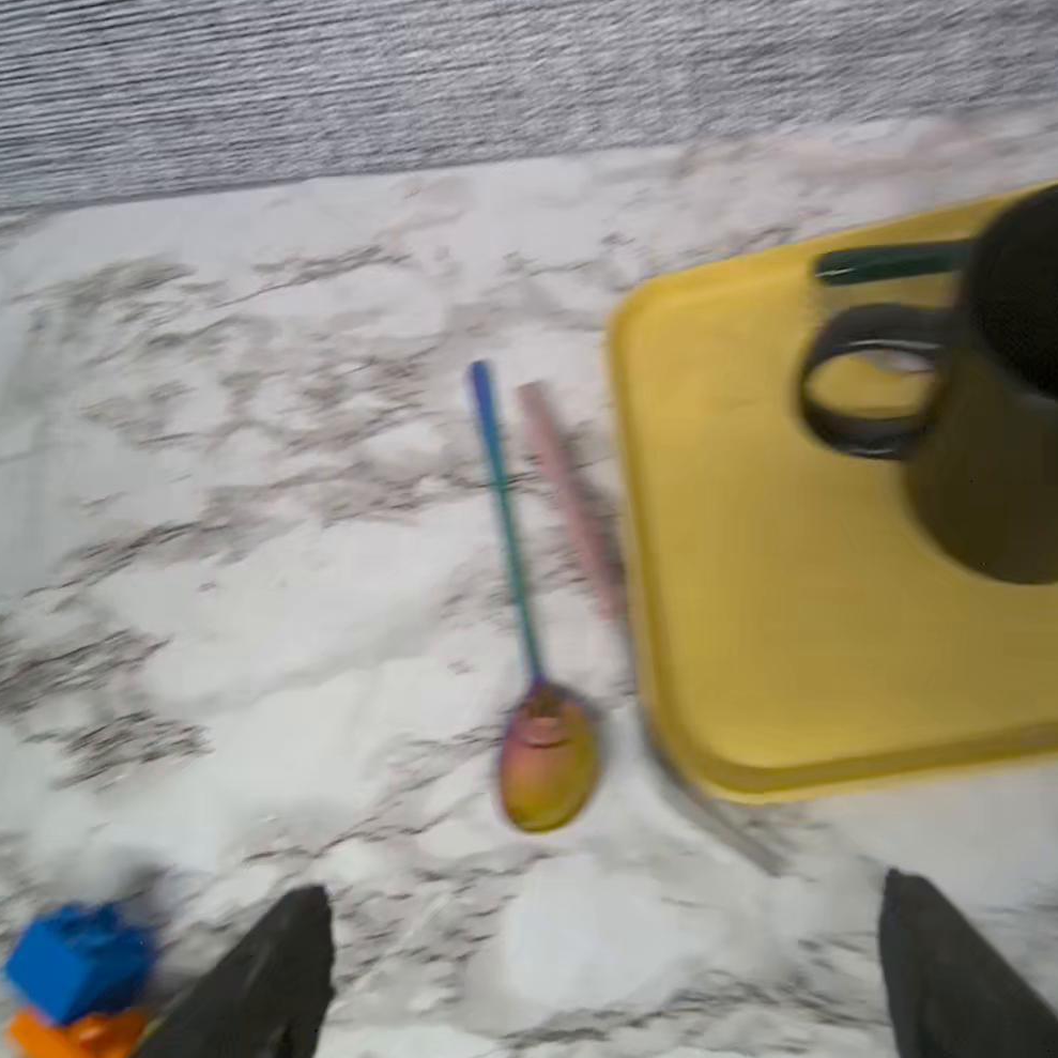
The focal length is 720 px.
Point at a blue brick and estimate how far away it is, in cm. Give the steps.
Pixel: (81, 961)
Opposite edges: (31, 923), (132, 1003)
Apparent size = √((132 - 31)² + (1003 - 923)²) = 129 px
True size ≈ 4.4 cm
Distance from the camera = focal length × true size / apparent size = 720 × 4.4 / 129 = 24.6 cm
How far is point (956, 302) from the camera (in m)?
0.204
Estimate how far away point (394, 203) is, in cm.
43.0
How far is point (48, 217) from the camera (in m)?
0.497
